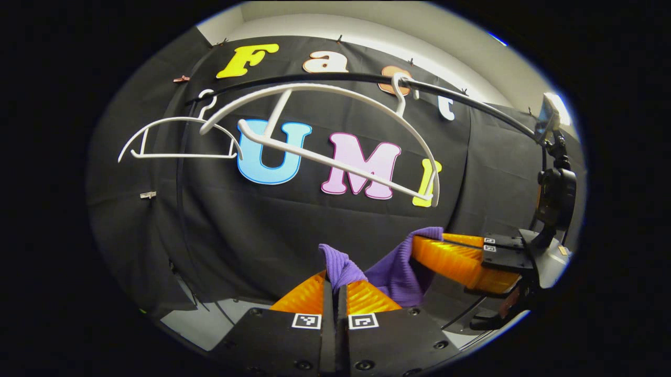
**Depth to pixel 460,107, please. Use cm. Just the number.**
77.6

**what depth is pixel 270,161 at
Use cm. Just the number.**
63.4

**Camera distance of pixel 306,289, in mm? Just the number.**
96

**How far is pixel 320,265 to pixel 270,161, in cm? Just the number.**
56.7

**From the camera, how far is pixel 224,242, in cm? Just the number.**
61.3

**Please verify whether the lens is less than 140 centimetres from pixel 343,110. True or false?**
true

